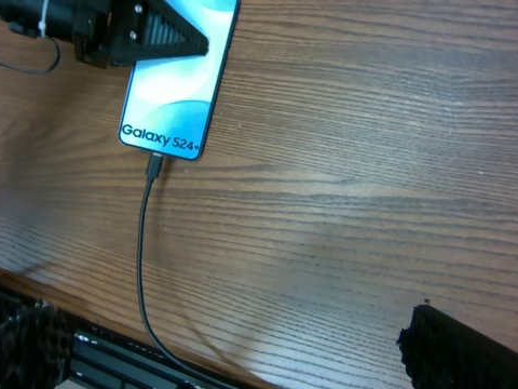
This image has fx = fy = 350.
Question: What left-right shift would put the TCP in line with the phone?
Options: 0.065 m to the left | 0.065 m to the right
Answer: 0.065 m to the left

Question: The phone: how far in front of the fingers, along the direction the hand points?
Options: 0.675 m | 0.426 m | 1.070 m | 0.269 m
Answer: 0.269 m

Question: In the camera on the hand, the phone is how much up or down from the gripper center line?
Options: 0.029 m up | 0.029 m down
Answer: 0.029 m up

